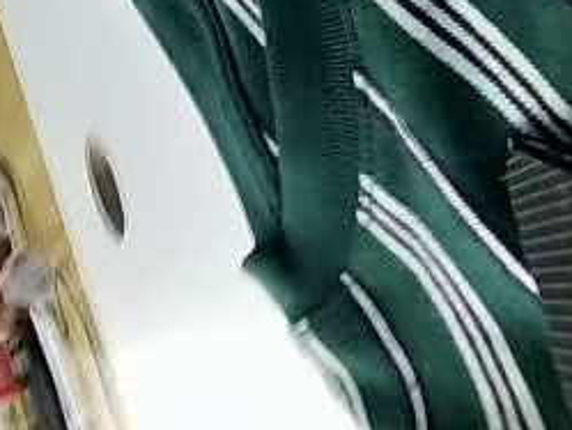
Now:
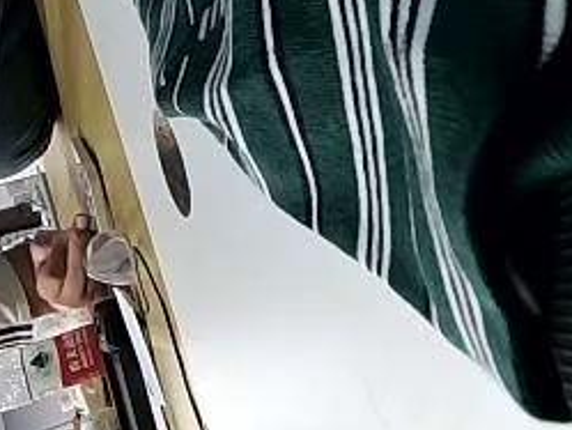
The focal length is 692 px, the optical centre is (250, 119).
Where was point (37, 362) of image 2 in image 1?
out of view
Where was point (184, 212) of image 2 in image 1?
[115, 232]
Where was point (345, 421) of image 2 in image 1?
out of view
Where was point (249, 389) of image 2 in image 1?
[183, 406]
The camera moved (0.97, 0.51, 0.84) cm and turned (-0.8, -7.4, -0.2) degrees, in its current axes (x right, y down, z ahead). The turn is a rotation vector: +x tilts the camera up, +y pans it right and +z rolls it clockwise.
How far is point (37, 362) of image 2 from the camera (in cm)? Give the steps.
Match in image 1: out of view, so can't triangulate
Depth ≈ 79.3 cm
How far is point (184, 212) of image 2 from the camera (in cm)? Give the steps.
Match in image 1: (115, 232)
Lens distortion: small
Without the rotation = (115, 232) rotated by (0.8, 7.4, 0.2) degrees = (206, 220)
Shift in x = 206 - 184 = 22 px
Pixels from centre = 206 - 250 = -44 px
Depth = (focal length · move right - pixels from centre · move ahead) / shift = (692 · 0.97 - (-44) · 0.84) / 22 = (671.24 - (-36.96)) / 22 = 708.2 / 22 = 32.2 cm
